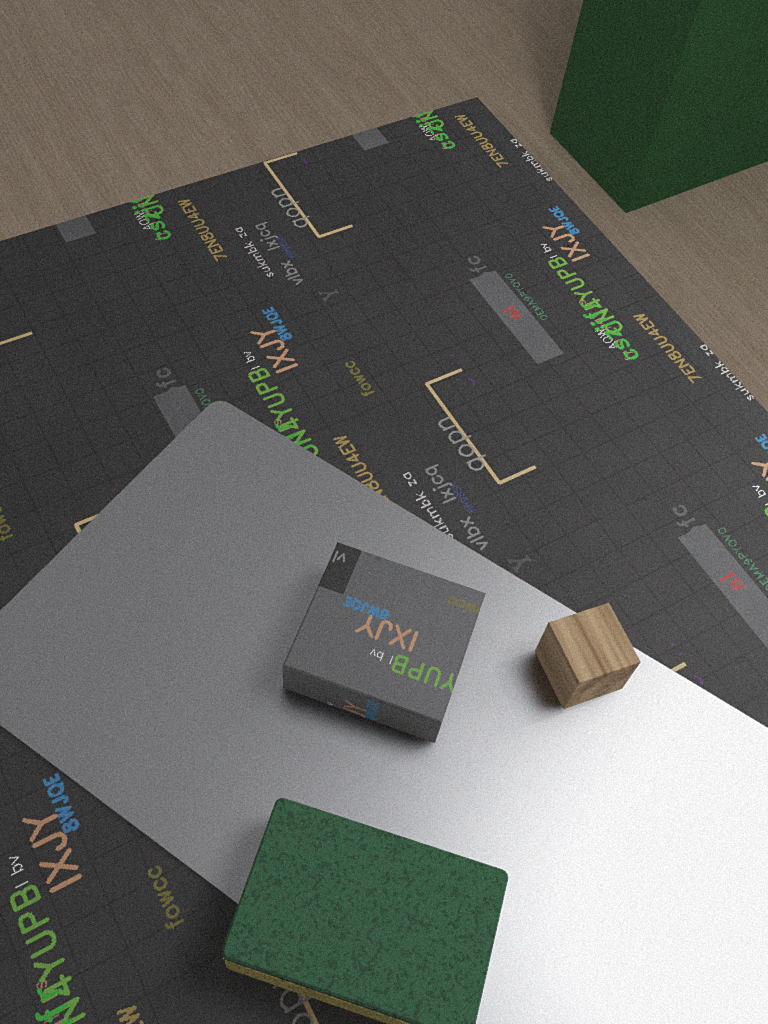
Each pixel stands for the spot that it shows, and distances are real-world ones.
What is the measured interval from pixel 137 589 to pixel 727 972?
33.4cm

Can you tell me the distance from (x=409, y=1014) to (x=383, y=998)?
12 millimetres

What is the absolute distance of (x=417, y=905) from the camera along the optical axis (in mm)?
432

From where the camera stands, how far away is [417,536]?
0.565 meters

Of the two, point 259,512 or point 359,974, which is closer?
point 359,974

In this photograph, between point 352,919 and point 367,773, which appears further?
point 367,773

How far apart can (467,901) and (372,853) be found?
45 mm

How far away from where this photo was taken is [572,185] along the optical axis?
201.3cm

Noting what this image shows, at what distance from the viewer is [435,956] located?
42.2cm

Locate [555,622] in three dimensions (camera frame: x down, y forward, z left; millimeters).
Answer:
(54, 505, -84)

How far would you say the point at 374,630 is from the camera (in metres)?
0.501

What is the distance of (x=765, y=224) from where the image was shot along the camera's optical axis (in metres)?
1.996

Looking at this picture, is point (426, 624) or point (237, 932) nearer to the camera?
point (237, 932)

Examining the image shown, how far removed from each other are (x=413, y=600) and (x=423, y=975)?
172 millimetres

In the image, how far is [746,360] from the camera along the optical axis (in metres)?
1.800

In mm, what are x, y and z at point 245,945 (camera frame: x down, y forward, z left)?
(177, 419, 56)

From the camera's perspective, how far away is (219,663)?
516mm
